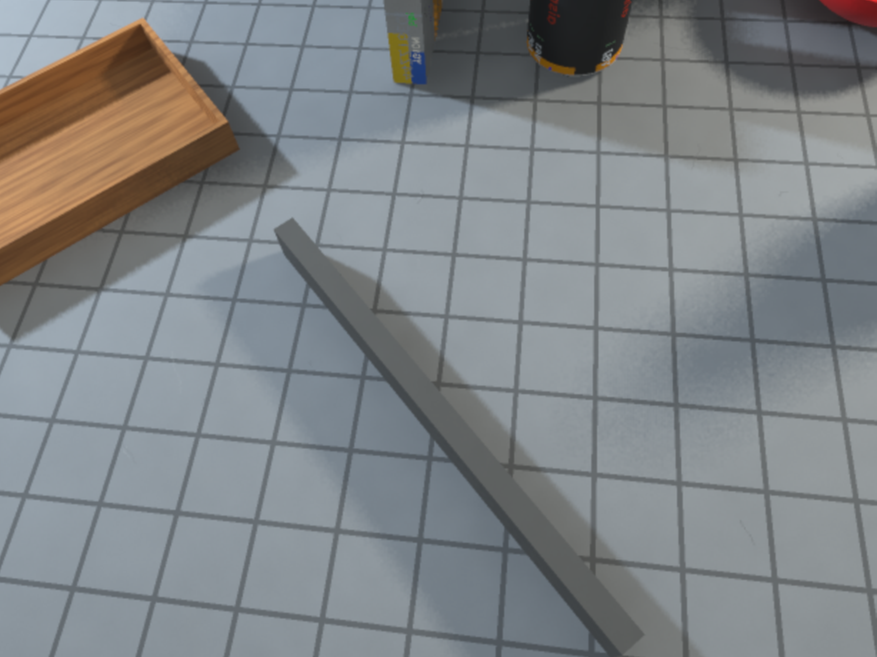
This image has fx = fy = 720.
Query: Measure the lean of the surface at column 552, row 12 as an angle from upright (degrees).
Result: 0
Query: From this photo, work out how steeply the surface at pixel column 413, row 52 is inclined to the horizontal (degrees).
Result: 90
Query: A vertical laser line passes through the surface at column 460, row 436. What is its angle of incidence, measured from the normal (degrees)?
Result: 0
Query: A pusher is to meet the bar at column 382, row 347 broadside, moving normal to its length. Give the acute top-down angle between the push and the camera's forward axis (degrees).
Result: 52
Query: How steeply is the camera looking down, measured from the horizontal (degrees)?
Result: 63
